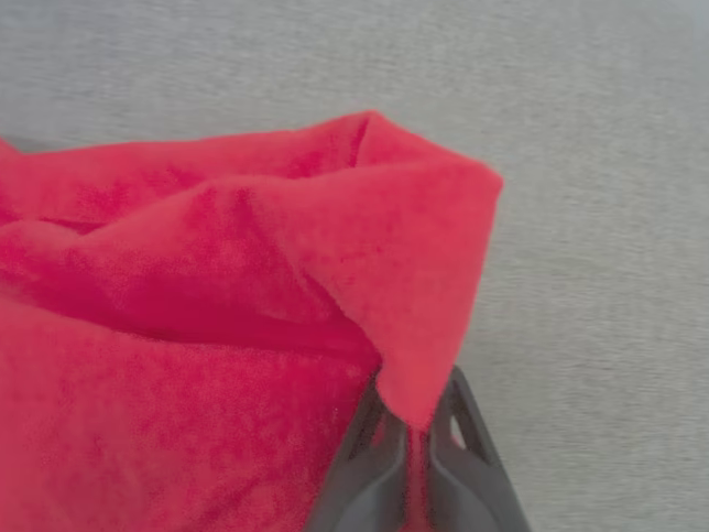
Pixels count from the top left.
[request] How far is the point at x=582, y=198 from me, looking through this camera? A rough figure will do.
[reply] Around 250 millimeters
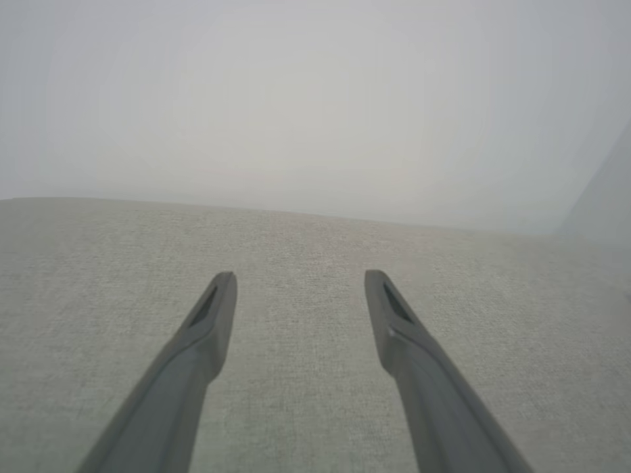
[request] How far is the point at x=141, y=57 from me, looking through this camera? A rough figure will do.
[reply] Around 391 millimeters
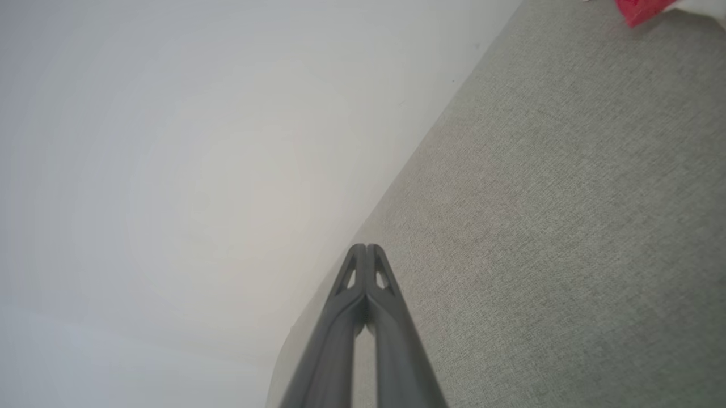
[request] How far is the point at x=438, y=71 from me, looking through this camera? A rough figure will do.
[reply] Around 493 millimeters
